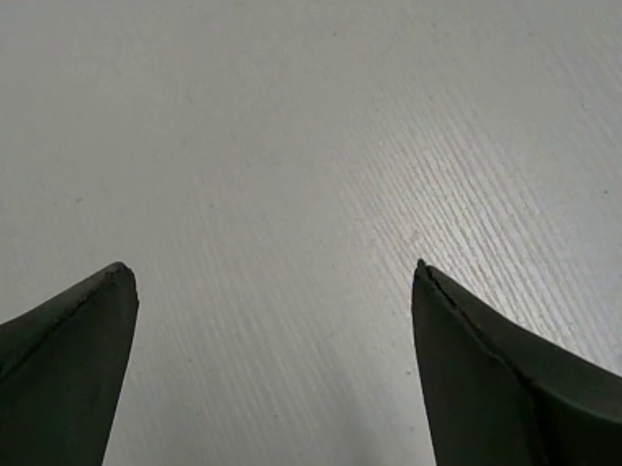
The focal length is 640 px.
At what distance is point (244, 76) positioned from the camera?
1.097 ft

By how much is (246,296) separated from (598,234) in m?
0.163

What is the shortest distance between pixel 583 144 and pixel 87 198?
0.809 feet

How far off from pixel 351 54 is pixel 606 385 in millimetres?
270

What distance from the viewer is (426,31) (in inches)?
12.85

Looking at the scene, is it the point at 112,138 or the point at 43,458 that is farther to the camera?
the point at 112,138

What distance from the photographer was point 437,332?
12.7 cm

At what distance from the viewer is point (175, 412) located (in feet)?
0.971

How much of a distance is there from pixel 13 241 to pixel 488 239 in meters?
0.238

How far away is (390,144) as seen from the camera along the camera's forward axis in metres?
0.314

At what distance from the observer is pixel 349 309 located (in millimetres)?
297

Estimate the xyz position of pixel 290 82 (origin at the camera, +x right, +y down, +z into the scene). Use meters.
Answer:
(-0.011, -0.078, 0.330)

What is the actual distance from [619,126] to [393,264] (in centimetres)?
12.5

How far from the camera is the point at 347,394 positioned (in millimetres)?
288

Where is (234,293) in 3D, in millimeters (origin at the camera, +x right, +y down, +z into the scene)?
(-36, 29, 306)

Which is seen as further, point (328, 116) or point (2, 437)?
point (328, 116)

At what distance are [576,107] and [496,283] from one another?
0.312 feet

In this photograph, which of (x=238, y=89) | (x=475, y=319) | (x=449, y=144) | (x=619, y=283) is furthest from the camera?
(x=238, y=89)

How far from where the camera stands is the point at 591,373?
8.9 centimetres

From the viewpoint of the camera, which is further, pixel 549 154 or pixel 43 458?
pixel 549 154

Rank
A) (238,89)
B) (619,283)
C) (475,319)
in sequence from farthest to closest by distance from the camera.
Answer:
(238,89) > (619,283) > (475,319)

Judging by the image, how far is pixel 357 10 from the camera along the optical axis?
1.099 ft

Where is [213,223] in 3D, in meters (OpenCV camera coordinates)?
(-0.048, -0.005, 0.316)
